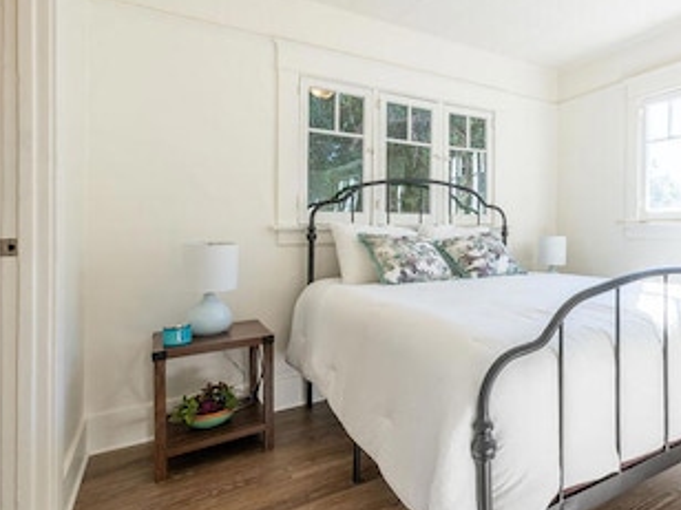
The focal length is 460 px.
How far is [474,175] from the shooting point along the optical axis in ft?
11.1

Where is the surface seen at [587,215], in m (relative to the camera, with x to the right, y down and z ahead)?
(2.04, -0.33, 3.31)

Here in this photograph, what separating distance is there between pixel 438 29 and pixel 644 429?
277cm

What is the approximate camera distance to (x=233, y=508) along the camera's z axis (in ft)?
6.55

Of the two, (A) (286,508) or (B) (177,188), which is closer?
(A) (286,508)

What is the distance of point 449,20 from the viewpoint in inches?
113

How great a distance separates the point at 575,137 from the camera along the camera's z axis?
3.40 meters

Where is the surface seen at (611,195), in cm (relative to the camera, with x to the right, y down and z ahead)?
(212, -47, 309)

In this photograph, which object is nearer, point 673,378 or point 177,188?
point 673,378

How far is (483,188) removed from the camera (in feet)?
11.2

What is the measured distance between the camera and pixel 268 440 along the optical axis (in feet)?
7.98

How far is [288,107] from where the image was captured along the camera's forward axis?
2.88 meters

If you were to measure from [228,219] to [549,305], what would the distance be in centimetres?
186

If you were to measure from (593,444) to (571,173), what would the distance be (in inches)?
114

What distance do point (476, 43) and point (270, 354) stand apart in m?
2.54

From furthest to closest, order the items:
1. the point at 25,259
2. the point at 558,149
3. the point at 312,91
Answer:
the point at 558,149 > the point at 312,91 > the point at 25,259

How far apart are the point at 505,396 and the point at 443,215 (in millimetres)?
2299

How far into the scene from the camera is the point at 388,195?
123 inches

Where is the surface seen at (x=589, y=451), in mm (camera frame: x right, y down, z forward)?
(710, 553, 1172)

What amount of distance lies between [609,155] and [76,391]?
348 cm

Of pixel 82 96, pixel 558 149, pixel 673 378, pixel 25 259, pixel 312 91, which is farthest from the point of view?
pixel 558 149

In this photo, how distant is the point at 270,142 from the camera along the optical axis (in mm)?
2880

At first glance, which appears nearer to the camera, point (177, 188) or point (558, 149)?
point (177, 188)
